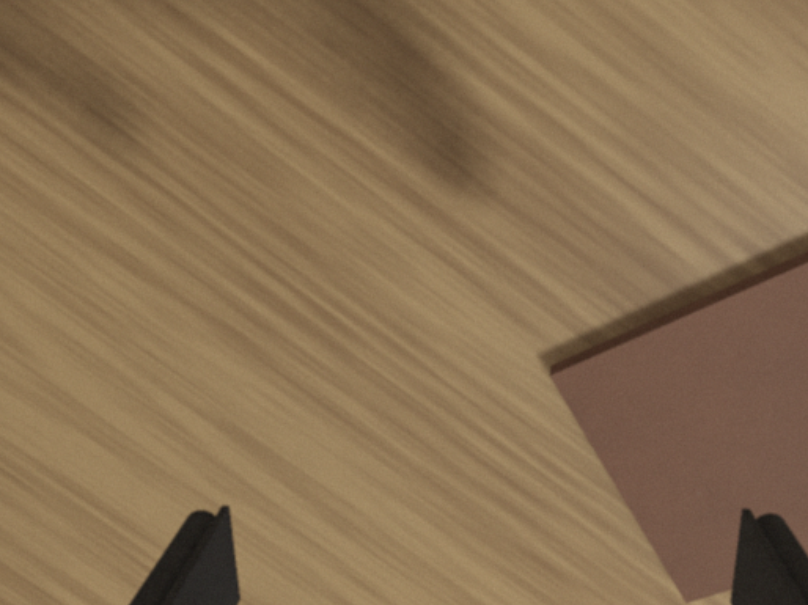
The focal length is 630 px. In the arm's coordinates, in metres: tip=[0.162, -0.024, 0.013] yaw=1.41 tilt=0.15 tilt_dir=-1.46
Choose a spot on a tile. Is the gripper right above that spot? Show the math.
Tile: at (772, 418)
Spot straight below the gripper: (528, 322)
Error right in the image ≈ 0.084 m
Error up in the image ≈ -0.027 m
Image right, in the arm's axes = (cos(yaw), sin(yaw)) = (cos(1.41), sin(1.41)) = (0.160, 0.987)
Image up, in the arm's axes = (-sin(yaw), cos(yaw)) = (-0.987, 0.160)
Move = error right × image right + error up × image up = 0.084 × (0.160, 0.987) + (-0.027) × (-0.987, 0.160) = (0.040, 0.079) m
New position = tip + move = (0.162, -0.024) + (0.040, 0.079) = (0.202, 0.055) m
Length of the move = √(0.040² + 0.079²) = 0.089 m
Lined up (within 0.02 m)? 0.089 ≥ 0.02, so no
